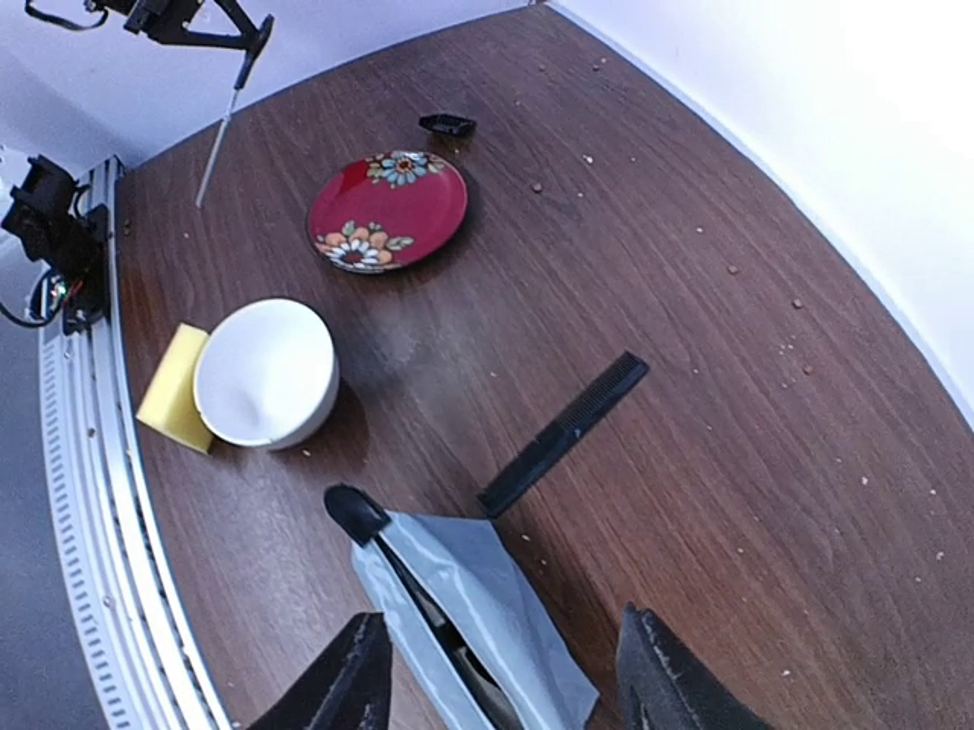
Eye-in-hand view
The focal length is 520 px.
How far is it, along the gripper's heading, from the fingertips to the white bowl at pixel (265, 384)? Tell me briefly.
It's 295 mm.
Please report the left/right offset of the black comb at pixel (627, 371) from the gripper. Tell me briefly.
104 mm right or so.
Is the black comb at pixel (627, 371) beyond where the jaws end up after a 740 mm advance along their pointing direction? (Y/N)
N
